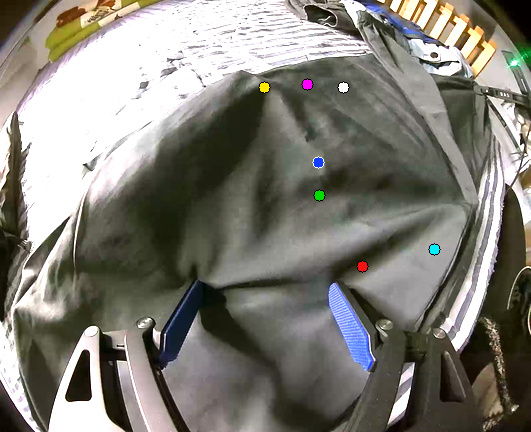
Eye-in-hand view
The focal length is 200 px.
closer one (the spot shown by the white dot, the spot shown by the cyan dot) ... The spot shown by the cyan dot.
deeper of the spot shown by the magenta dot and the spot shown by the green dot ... The spot shown by the magenta dot.
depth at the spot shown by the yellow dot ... 13.3 centimetres.
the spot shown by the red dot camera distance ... 12.1 centimetres.
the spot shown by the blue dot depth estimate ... 13.3 centimetres.
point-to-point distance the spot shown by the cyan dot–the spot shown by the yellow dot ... 18.9 centimetres.
